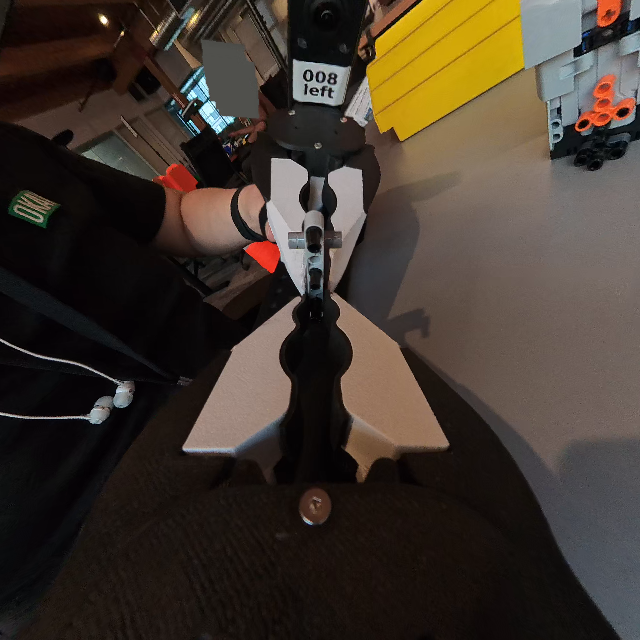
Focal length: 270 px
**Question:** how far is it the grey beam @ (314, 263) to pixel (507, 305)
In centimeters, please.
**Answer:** 11.3

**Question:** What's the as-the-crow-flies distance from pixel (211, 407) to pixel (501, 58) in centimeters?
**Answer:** 46.6

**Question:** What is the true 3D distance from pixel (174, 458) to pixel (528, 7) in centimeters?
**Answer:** 25.0

